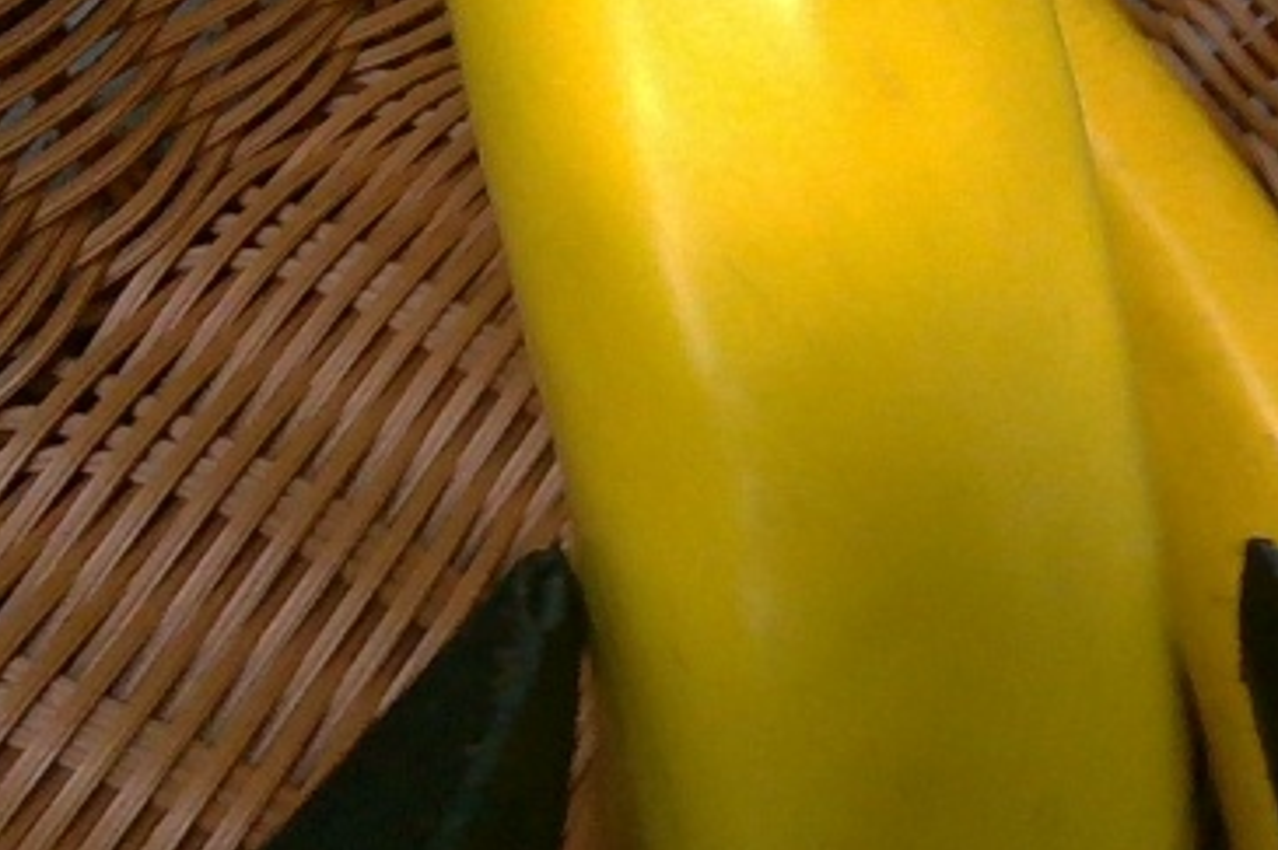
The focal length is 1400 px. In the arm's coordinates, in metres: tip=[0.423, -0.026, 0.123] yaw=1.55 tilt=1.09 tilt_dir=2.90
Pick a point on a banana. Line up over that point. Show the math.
Banana: pixel (751, 288)
Going straight down, the gripper lands at: (860, 577)
Gap right in the picture ≈ -0.018 m
Gap up in the picture ≈ 0.010 m
Picture right, in the arm's axes = (cos(yaw), sin(yaw)) = (cos(1.55), sin(1.55)) = (0.021, 1.000)
Picture up, in the arm's axes = (-sin(yaw), cos(yaw)) = (-1.000, 0.021)
Move = gap right × picture right + gap up × picture up = -0.018 × (0.021, 1.000) + 0.010 × (-1.000, 0.021) = (-0.010, -0.018) m
Target = tip + move = (0.423, -0.026) + (-0.010, -0.018) = (0.413, -0.044) m
Length of the move = √((-0.010)² + (-0.018)²) = 0.021 m
Lined up before moving (within 0.02 m)? 0.021 ≥ 0.02, so no
